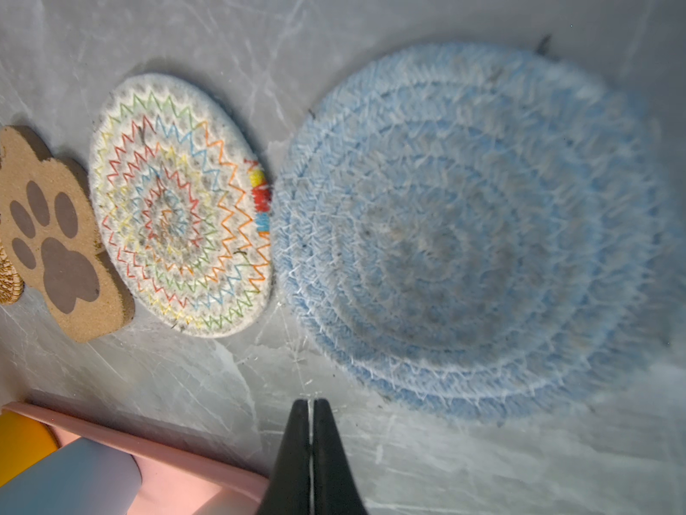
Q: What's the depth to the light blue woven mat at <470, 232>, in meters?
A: 0.082 meters
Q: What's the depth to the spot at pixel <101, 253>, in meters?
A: 0.146 meters
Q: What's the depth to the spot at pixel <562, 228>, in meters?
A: 0.075 meters
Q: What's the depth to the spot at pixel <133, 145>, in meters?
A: 0.111 meters
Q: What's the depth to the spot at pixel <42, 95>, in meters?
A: 0.129 meters
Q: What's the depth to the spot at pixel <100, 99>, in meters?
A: 0.118 meters
